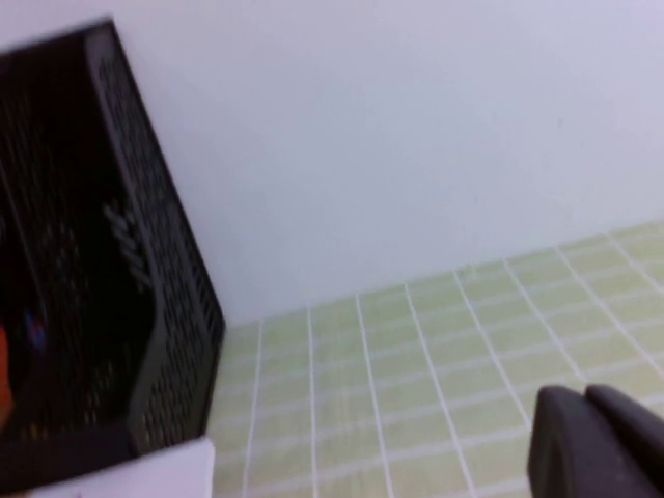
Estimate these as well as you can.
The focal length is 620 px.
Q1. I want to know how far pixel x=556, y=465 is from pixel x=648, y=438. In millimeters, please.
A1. 14 mm

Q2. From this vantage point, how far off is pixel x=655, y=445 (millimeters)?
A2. 89 mm

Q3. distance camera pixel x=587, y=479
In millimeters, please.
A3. 81 mm

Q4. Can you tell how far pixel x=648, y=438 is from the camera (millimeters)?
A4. 92 mm

